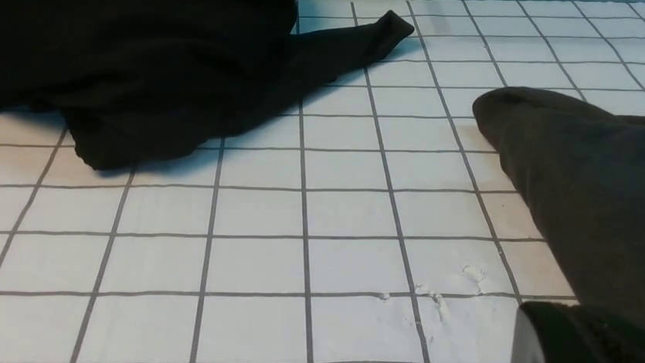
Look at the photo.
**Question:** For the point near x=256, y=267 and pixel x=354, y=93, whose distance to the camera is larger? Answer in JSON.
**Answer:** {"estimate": "pixel x=354, y=93"}

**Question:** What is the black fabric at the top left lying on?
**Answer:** a white surface with a grid

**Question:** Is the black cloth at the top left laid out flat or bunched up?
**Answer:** bunched up

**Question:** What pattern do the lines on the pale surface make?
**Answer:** a grid

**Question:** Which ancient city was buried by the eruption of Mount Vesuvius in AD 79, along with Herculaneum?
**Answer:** Pompeii

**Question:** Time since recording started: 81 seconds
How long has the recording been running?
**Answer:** 81 seconds

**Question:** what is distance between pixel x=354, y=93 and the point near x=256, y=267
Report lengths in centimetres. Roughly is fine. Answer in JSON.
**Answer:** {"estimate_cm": 19}

